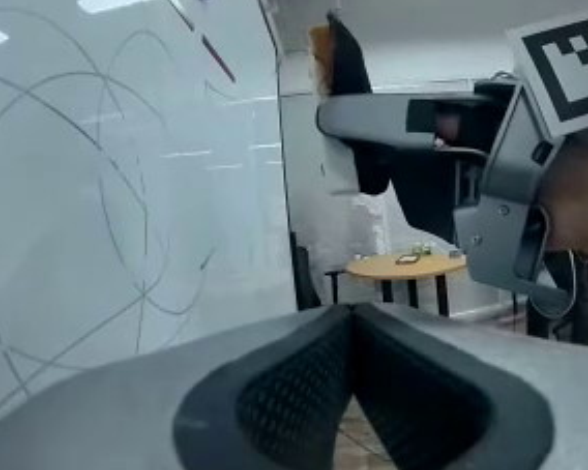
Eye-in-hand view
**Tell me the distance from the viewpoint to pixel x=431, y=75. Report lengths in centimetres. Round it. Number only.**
270

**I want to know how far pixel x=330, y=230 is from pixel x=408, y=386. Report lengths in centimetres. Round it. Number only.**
294

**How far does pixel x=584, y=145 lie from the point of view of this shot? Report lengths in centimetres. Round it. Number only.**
12

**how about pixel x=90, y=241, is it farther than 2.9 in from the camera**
Yes.

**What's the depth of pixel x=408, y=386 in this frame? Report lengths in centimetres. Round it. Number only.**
8

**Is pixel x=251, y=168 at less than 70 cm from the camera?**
Yes.

